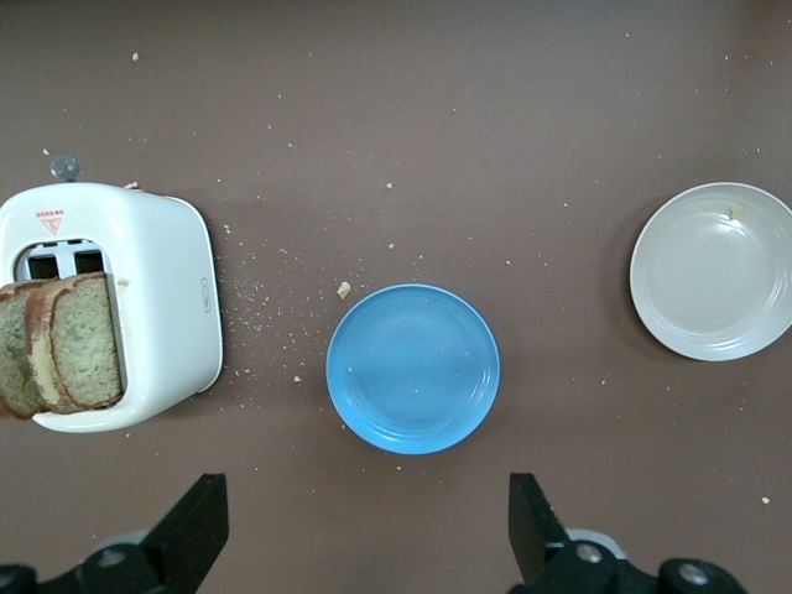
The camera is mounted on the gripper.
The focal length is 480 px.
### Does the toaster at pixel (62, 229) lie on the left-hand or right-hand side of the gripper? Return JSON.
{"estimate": "left"}

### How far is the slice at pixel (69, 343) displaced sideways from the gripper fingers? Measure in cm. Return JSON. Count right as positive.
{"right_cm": -25}

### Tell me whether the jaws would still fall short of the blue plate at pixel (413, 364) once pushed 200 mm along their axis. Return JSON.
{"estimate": true}

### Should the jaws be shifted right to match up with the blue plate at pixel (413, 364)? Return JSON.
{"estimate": true}

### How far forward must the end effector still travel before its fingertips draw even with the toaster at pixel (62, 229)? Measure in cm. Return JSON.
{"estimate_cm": 25}

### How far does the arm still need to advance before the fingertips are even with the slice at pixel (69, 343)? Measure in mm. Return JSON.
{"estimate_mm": 205}

